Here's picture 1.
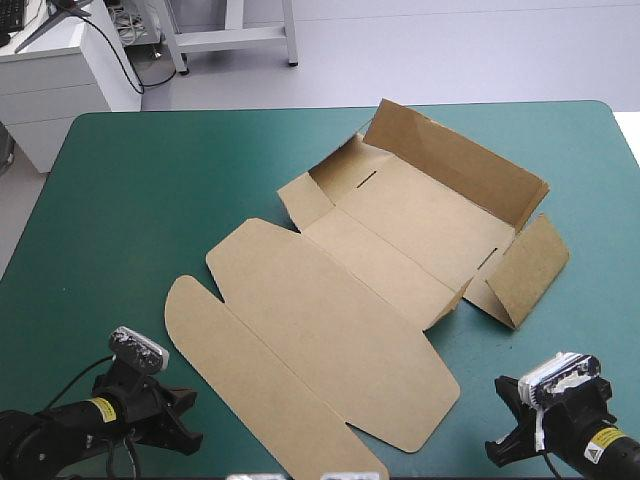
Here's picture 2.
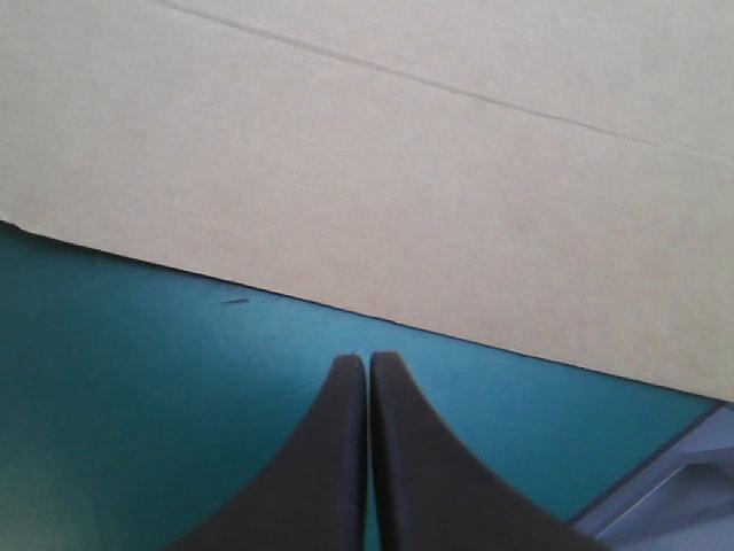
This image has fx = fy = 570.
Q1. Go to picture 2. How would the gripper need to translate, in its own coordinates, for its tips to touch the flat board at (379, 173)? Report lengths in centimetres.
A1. 1 to the right, 2 up, 12 forward

